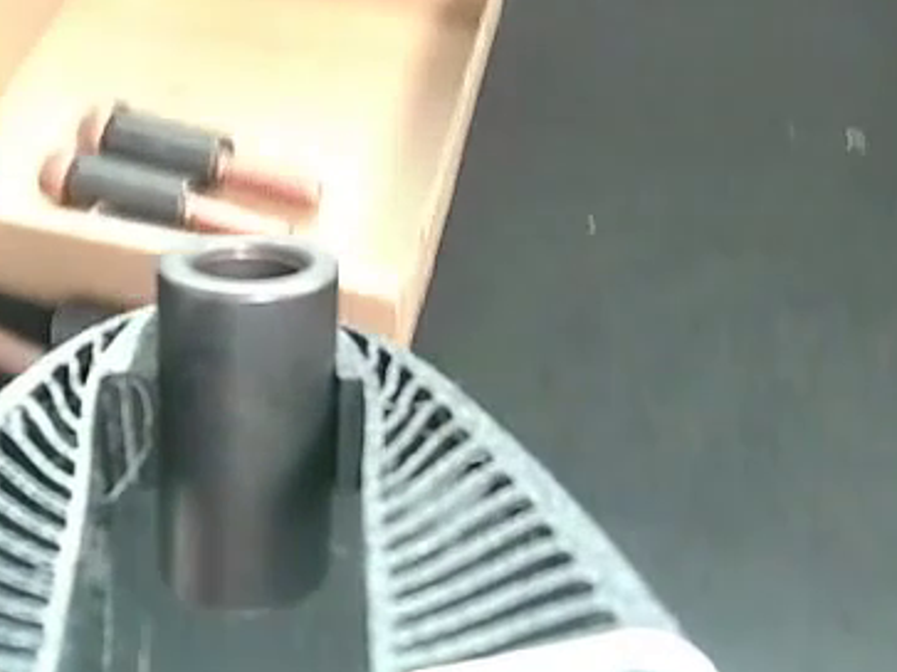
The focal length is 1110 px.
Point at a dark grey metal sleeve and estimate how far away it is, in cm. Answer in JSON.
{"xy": [127, 189], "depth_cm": 31.6}
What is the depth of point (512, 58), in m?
0.373
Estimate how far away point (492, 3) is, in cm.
33.9
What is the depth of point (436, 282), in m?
0.314
